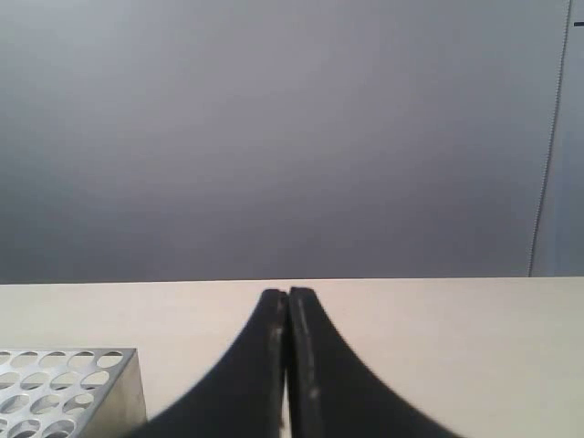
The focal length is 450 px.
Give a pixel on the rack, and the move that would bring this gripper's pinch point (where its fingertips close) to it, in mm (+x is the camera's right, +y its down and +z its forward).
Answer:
(64, 388), offset (-179, 118, 241)

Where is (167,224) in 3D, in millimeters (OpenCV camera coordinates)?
(-277, 55, 1013)

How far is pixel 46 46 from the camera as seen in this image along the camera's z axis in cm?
91.6

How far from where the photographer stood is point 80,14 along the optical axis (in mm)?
884

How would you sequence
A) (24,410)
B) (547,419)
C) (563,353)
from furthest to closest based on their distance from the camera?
1. (563,353)
2. (547,419)
3. (24,410)

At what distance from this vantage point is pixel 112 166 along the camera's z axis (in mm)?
986

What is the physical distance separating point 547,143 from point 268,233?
58.5 centimetres

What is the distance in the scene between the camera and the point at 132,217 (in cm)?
101.9

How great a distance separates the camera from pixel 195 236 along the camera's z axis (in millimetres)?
1013

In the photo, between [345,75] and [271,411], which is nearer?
[271,411]

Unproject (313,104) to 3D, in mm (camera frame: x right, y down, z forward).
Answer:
(45, -191, 895)

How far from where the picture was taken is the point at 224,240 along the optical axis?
100.7cm

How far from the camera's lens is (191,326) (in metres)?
0.59

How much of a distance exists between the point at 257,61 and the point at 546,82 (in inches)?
21.36

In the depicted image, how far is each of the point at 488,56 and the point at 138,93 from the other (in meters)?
0.69

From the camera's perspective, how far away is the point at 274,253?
39.52 inches

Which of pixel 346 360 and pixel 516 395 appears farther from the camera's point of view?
pixel 516 395

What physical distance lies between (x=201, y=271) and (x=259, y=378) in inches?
39.12
